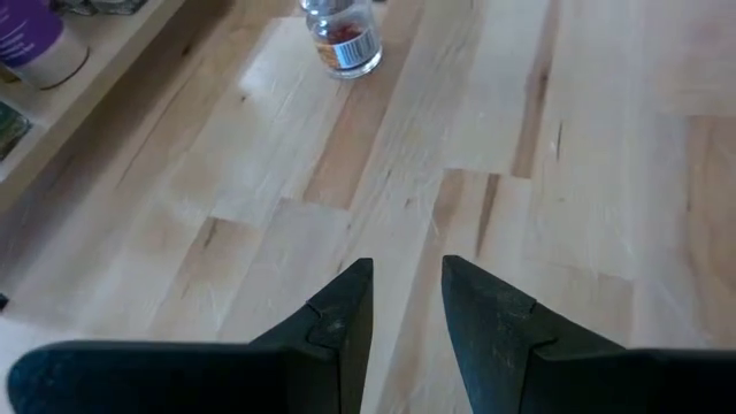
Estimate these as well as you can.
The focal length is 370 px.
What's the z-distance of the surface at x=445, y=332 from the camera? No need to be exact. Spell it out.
sixteen centimetres
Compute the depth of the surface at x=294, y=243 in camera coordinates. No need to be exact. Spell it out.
twenty centimetres
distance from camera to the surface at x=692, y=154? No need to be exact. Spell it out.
seventeen centimetres
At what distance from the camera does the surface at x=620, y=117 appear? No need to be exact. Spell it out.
eighteen centimetres
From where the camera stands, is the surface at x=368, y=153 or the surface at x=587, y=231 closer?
the surface at x=587, y=231
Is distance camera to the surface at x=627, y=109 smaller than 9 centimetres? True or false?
false
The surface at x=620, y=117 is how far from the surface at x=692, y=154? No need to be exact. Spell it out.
three centimetres
